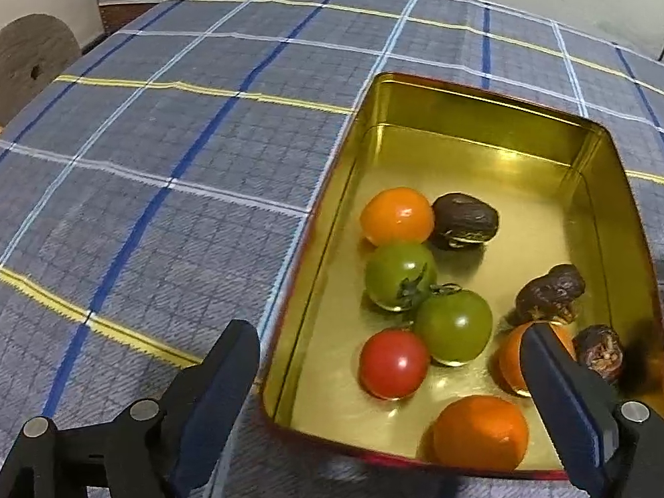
The breadth of the red tomato at (394, 358) is about 0.030 metres.
For the green tomato at (399, 274), the width is 0.034 metres.
Comparing the red tomato at (394, 358) and the orange tomato at (399, 213), the smaller distance from the camera belongs to the red tomato.
